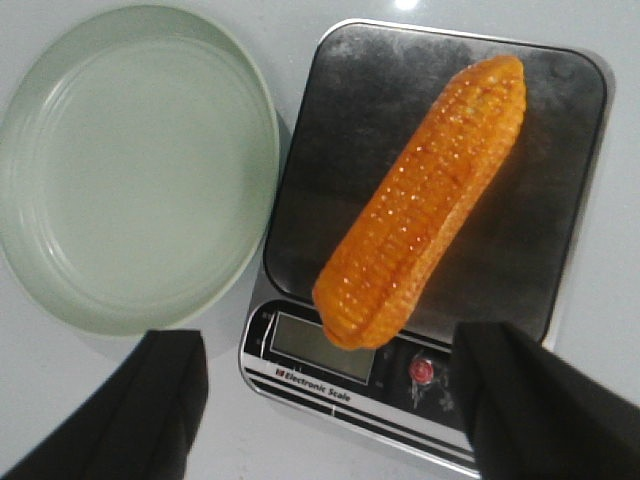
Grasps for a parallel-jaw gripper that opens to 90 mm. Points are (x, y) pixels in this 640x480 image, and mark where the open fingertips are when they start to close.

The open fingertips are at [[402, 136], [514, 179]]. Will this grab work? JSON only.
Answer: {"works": true}

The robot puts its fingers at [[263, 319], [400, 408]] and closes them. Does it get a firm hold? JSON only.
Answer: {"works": false, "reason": "slips"}

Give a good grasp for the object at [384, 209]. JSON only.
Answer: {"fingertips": [[367, 176], [483, 242]]}

